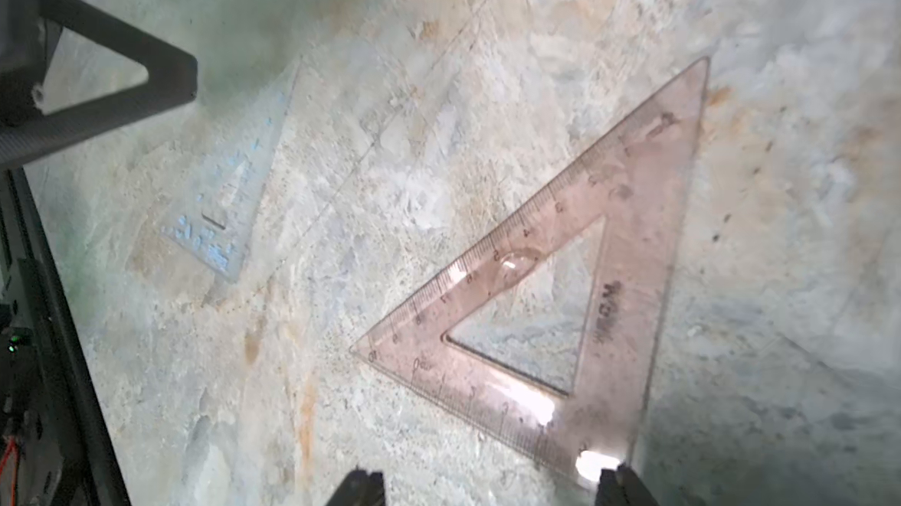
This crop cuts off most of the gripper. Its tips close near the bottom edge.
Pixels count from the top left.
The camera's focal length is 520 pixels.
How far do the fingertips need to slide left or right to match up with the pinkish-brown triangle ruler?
Right 0.030m
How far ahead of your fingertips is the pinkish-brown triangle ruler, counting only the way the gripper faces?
About 0.039m
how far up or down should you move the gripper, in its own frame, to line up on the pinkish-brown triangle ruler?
Up 0.042m
